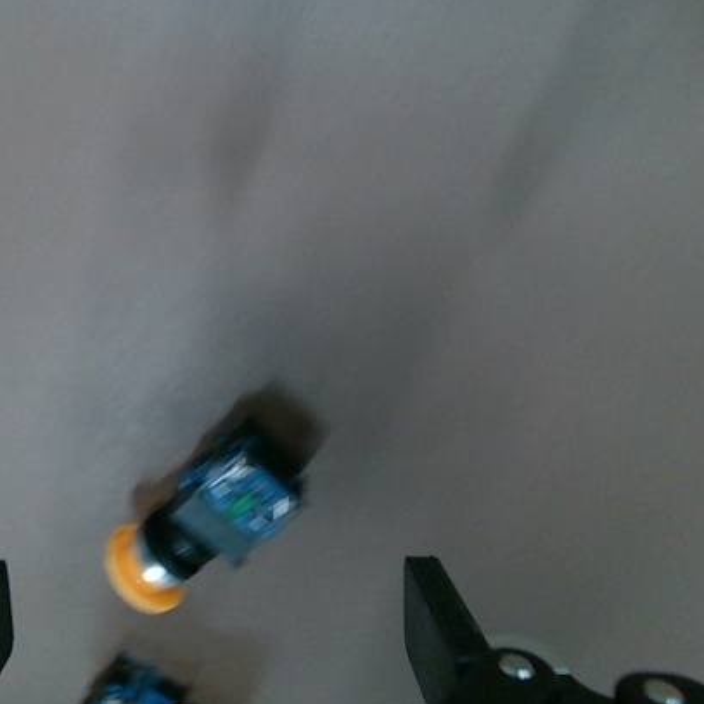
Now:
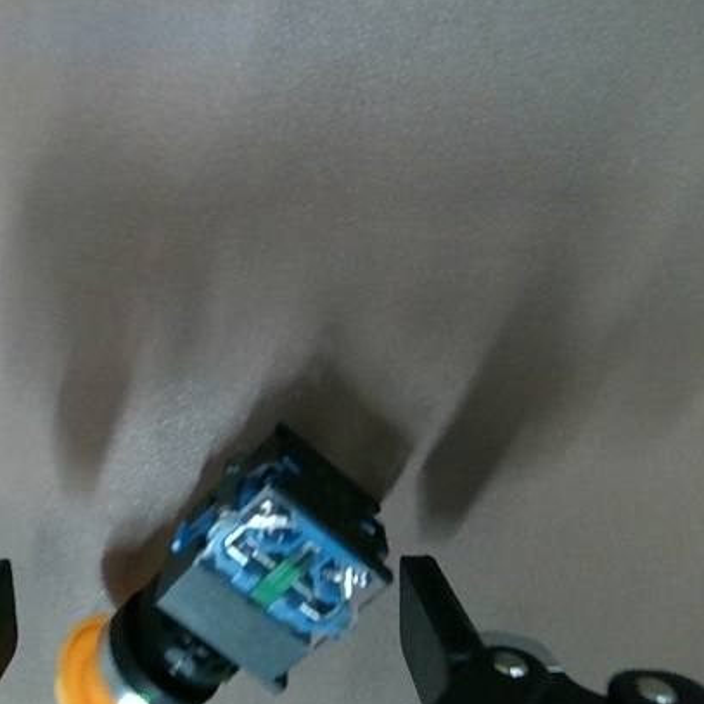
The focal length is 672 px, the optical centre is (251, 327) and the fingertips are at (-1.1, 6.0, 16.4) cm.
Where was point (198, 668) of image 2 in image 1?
[193, 552]
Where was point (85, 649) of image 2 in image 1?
[124, 540]
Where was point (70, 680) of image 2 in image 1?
[113, 558]
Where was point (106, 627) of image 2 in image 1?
[138, 529]
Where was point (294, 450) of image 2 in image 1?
[257, 432]
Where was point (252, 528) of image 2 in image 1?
[230, 476]
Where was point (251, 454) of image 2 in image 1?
[231, 432]
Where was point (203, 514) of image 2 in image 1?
[200, 466]
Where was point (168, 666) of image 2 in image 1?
[175, 551]
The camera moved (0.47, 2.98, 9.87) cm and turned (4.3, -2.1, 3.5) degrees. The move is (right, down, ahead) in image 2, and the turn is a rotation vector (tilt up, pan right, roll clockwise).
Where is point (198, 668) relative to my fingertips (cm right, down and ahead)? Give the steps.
Match in image 1: (193, 552)
Lens distortion: small
Corrected for the turn = (193, 552) rotated by (-4.3, 2.1, -3.5) degrees = (232, 612)
Parallax in y = 612 − 668 = -56 px
Pixels from centre = 612 − 327 = 285 px
Depth = (focal length × move down − pixels from centre × move ahead) / parallax = (672 × 2.98 − 285 × 9.87) / (-56) = (2002.56 − 2812.95) / (-56) = -810.39 / (-56) = 14.5 cm
Right of the camera = (x − centre x) × depth / focal length = (198 − 251) × 14.5 / 672 = -1.1 cm
Down from the camera = (y − centre y) × depth / focal length = (668 − 327) × 14.5 / 672 = 7.4 cm
Offset = (right, down, depth) − fingertips = (-1.1, 7.4, 14.5) − (-1.1, 6.0, 16.4) = (0.0, 1.4, -1.9) cm
Would the fingertips close on that exact spot? maybe
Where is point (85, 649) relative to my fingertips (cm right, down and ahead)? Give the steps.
Match in image 1: (124, 540)
Lens distortion: small
Corrected for the turn = (124, 540) rotated by (-4.3, 2.1, -3.5) degrees = (161, 602)
Parallax in x = 161 − 85 = 76 px
Pixels from centre = 161 − 251 = -90 px
Depth = (focal length × move right − pixels from centre × move ahead) / parallax = (672 × 0.47 − (-90) × 9.87) / 76 = (315.84 − (-888.3)) / 76 = 1204.14 / 76 = 15.8 cm
Right of the camera = (x − centre x) × depth / focal length = (85 − 251) × 15.8 / 672 = -3.9 cm
Down from the camera = (y − centre y) × depth / focal length = (649 − 327) × 15.8 / 672 = 7.6 cm
Offset = (right, down, depth) − fingertips = (-3.9, 7.6, 15.8) − (-1.1, 6.0, 16.4) = (-2.8, 1.6, -0.6) cm
Would the fingertips close on that exact spot? maybe
